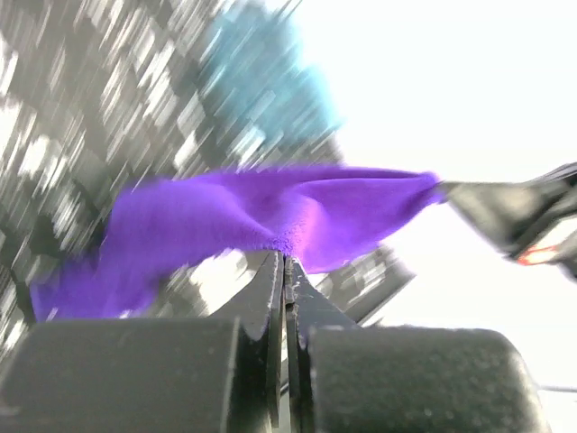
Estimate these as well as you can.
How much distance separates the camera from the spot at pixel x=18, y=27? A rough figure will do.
approximately 19in

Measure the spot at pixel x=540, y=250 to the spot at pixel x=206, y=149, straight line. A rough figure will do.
approximately 20in

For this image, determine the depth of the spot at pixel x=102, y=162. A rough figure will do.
approximately 19in

